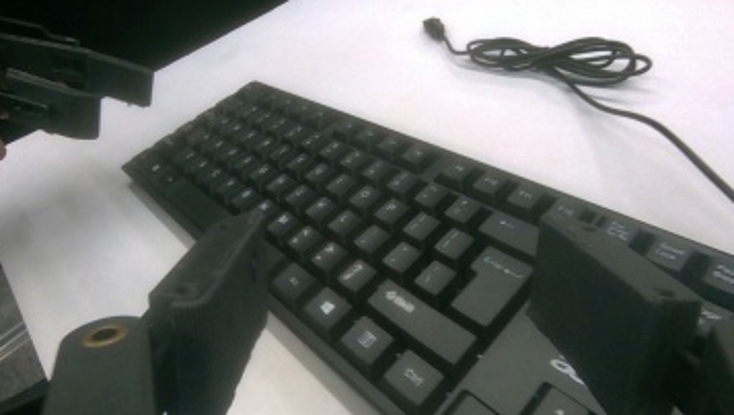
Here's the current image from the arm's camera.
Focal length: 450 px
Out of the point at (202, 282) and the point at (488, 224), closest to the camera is the point at (202, 282).
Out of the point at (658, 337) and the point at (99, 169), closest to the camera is the point at (658, 337).
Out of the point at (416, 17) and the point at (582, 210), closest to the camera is the point at (582, 210).
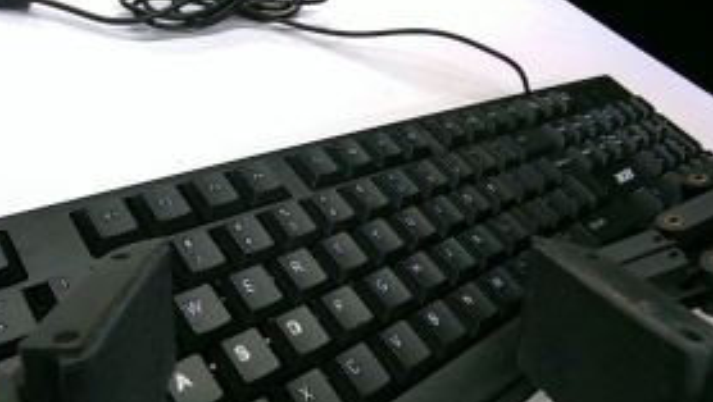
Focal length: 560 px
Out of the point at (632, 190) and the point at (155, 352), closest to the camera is the point at (155, 352).
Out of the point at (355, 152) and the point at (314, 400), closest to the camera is the point at (314, 400).
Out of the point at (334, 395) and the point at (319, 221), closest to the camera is the point at (334, 395).
